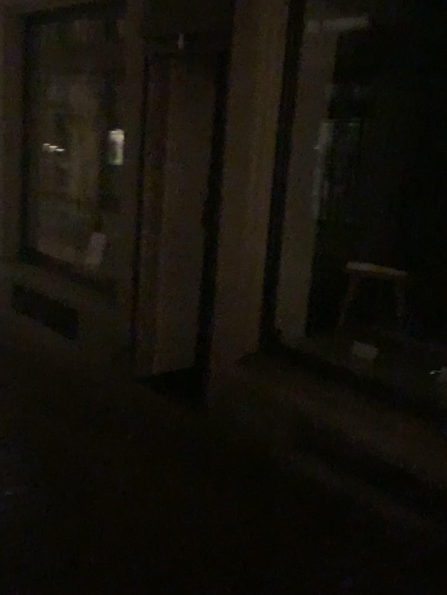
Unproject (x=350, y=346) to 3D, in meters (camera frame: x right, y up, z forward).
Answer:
(0.71, -0.27, 3.97)

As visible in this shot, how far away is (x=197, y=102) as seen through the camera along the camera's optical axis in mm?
4476

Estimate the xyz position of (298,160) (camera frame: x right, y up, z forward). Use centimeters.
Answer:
(41, 74, 375)

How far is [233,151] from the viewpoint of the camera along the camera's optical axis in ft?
11.9

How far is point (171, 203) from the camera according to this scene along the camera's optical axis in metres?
4.56

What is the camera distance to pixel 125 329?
15.2 ft

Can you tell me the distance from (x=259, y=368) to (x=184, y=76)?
1.97 meters

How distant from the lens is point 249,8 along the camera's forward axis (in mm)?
3429

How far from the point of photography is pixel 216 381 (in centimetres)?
391

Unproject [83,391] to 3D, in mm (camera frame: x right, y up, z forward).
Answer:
(-900, -605, 4496)

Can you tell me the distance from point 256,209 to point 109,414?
1506 mm

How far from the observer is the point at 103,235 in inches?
186

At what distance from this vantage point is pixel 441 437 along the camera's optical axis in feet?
9.72

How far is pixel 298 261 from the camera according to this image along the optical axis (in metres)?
3.96
